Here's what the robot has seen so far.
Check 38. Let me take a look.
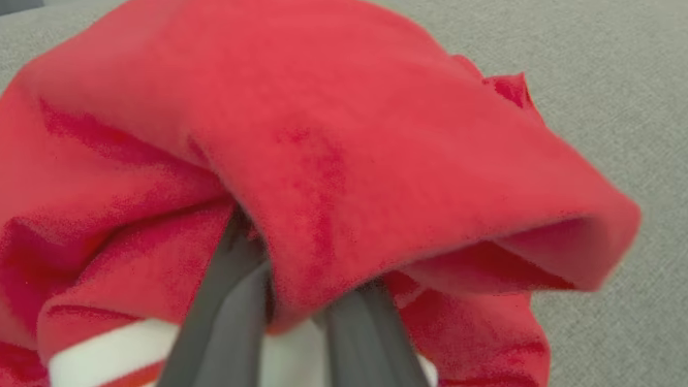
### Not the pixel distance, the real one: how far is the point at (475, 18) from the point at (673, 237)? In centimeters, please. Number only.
18

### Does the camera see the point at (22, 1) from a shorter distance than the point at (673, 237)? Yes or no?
no

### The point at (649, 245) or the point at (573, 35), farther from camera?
point at (573, 35)

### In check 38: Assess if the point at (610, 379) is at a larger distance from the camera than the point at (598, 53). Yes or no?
no

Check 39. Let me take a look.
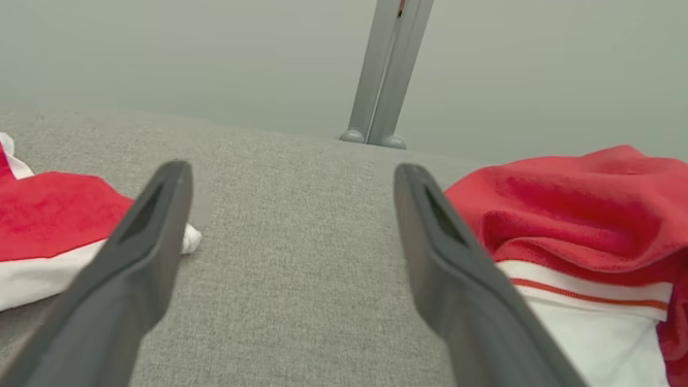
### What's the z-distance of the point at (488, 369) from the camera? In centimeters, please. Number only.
7

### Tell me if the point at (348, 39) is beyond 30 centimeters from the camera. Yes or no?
yes

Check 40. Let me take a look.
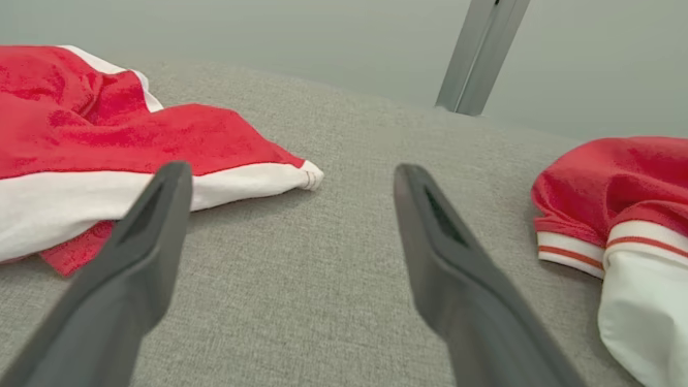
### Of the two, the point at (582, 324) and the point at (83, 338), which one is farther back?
point at (582, 324)

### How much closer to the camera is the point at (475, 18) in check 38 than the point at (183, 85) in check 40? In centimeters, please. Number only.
5

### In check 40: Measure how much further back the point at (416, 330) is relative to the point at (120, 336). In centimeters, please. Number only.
18

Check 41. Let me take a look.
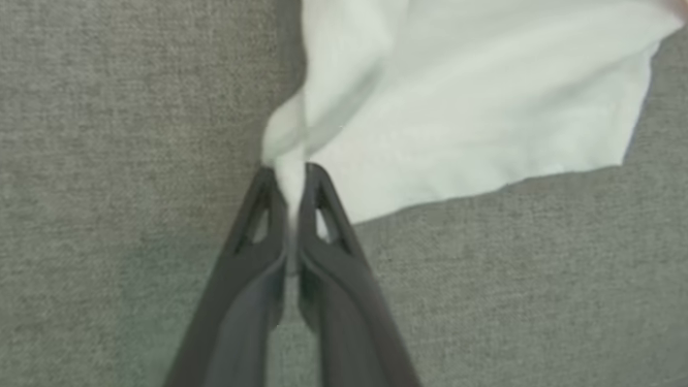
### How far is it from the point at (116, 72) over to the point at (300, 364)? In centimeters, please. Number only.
8

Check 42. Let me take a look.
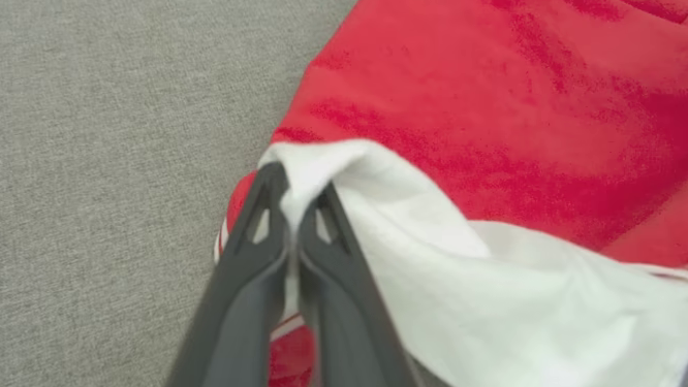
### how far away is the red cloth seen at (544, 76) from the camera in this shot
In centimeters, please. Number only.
28

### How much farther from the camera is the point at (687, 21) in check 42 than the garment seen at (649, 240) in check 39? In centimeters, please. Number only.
8

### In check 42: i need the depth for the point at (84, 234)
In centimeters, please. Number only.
20

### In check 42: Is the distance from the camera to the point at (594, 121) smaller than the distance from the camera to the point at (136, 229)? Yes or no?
no

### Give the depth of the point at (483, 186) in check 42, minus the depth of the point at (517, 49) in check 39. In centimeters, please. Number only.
-49

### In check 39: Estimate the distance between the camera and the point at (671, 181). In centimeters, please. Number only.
26

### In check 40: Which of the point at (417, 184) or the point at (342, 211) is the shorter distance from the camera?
point at (417, 184)

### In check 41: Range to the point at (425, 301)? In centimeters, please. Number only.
14

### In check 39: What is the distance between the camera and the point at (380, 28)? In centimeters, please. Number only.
70

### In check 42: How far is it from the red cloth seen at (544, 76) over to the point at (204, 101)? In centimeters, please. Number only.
18

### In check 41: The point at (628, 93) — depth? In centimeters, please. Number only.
15

